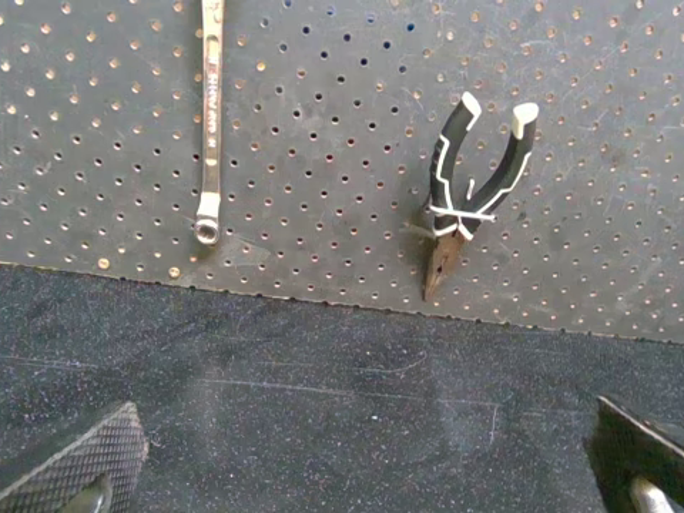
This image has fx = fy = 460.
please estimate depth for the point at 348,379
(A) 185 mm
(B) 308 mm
B
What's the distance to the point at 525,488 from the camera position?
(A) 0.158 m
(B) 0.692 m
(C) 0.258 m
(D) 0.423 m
C
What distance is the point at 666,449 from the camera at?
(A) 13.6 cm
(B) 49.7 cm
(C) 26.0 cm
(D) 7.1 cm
D
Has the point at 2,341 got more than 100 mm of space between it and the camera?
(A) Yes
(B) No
A
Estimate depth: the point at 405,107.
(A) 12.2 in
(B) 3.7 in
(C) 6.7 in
A
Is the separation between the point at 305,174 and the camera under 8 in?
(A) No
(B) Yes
A
